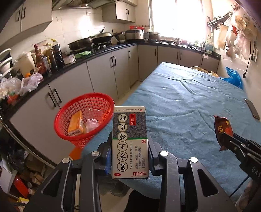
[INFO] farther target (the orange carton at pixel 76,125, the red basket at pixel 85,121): the red basket
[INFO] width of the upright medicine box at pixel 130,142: 34 mm
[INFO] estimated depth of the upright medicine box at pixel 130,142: 91 mm
